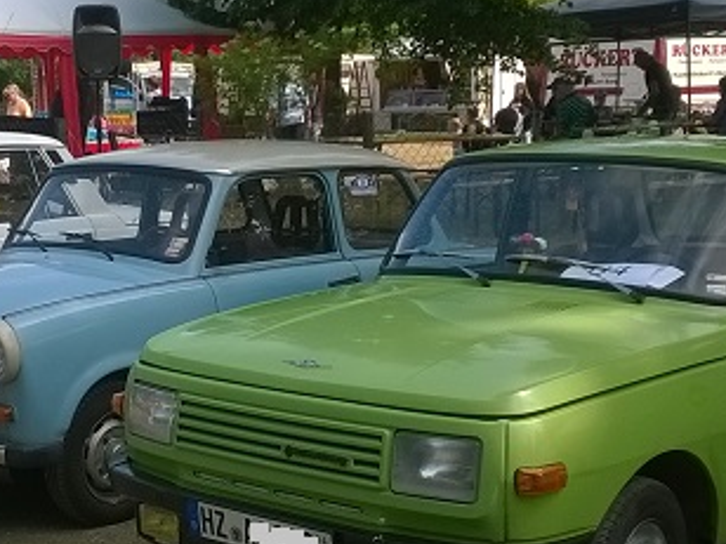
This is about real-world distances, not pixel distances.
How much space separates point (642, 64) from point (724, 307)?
1291cm

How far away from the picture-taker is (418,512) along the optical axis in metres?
4.34

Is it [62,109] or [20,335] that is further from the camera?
[62,109]

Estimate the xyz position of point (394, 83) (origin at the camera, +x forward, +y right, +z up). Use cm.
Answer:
(2421, 49, 302)

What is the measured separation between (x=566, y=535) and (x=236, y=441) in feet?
3.44

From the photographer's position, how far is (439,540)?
14.3ft

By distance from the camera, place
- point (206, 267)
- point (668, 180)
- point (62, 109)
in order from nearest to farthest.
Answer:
point (668, 180) < point (206, 267) < point (62, 109)

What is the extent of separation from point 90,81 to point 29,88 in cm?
1954

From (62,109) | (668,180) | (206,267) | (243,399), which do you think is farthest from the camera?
(62,109)

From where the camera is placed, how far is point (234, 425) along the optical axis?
4.71 m

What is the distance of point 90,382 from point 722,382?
267cm

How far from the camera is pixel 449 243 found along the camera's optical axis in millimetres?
5981

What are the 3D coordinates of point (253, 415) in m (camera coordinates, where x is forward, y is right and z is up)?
(4.66, -0.34, -0.45)

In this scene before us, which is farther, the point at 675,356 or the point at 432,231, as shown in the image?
the point at 432,231

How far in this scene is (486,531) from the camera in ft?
14.0

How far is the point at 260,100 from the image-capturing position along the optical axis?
53.2 ft

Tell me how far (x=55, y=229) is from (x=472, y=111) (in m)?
17.3

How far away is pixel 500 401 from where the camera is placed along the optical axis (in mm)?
4263

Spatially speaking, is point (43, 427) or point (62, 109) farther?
point (62, 109)

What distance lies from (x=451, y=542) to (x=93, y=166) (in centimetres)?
389

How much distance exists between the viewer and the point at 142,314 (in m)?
6.49

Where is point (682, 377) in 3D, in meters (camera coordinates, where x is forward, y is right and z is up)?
(4.77, 0.98, -0.33)

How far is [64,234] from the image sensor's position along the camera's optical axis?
7.45 metres
